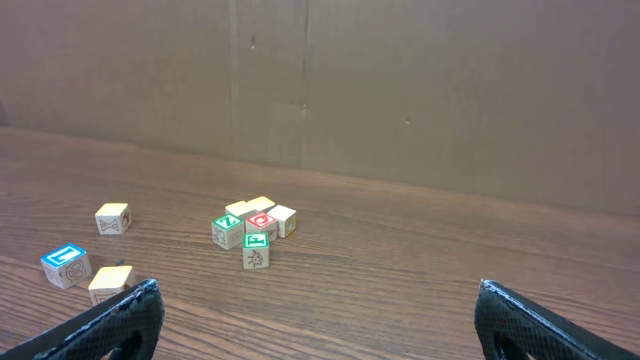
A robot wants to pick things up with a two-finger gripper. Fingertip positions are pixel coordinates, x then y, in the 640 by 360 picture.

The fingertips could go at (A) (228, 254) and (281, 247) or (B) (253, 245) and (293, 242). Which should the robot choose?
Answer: A

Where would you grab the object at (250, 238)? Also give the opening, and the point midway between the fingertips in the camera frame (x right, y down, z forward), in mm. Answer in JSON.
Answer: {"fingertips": [[234, 257], [277, 255]], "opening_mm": 51, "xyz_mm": [-74, 94, 392]}

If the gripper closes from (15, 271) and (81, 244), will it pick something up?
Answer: No

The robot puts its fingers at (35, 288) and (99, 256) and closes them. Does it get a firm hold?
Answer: Yes

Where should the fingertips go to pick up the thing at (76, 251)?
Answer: [[44, 286], [89, 256]]

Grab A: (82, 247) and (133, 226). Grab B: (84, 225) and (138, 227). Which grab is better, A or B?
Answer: B

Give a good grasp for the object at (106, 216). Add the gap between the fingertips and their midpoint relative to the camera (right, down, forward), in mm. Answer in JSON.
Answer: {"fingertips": [[90, 234], [138, 215]], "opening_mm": 61, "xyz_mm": [-269, 61, 429]}

